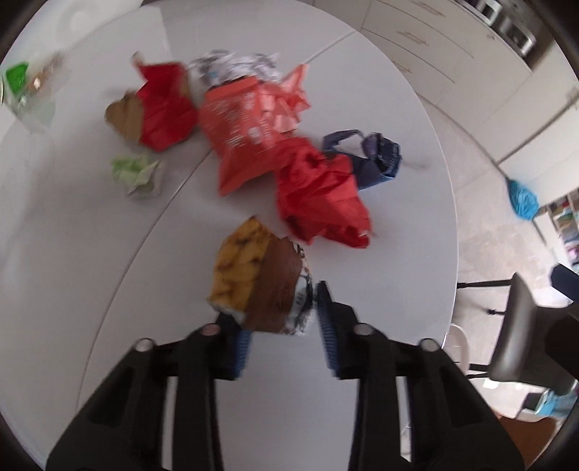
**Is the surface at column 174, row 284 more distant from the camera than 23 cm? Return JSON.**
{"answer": false}

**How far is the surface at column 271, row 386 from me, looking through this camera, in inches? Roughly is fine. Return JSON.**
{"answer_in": 5}

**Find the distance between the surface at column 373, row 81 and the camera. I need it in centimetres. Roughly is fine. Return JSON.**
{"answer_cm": 20}

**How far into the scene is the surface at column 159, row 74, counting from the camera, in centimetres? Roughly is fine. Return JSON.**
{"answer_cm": 13}

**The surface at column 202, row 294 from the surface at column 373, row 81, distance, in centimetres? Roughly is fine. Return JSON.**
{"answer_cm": 28}

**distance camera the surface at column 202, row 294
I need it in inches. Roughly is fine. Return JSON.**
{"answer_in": 5}

